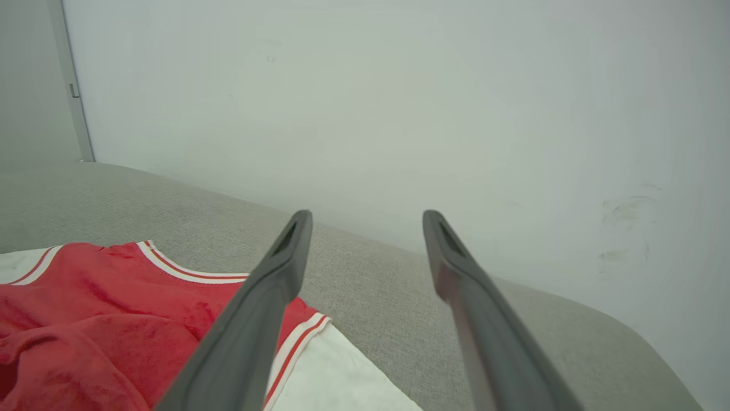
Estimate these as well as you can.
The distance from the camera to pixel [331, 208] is 26 in.
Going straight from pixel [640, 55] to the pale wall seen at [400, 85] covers 15 in.
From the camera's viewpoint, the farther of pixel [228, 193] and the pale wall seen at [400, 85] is pixel [228, 193].
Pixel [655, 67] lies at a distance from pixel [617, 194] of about 8 in.
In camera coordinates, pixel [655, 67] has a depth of 16 in.
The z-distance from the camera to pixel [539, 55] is 18 in.
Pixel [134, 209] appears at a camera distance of 16 in.
